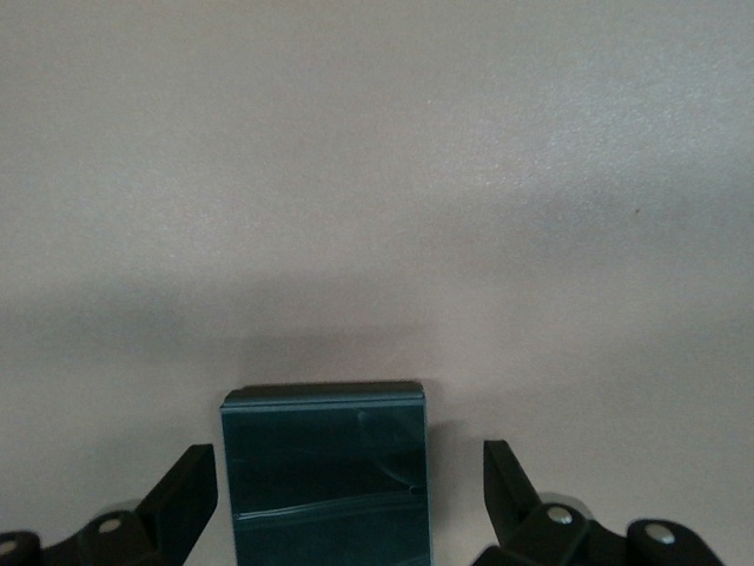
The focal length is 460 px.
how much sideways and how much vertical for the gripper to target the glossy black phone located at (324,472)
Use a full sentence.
To aim the arm at the glossy black phone located at (324,472), jog it 0.8 cm to the left and 0.1 cm down.
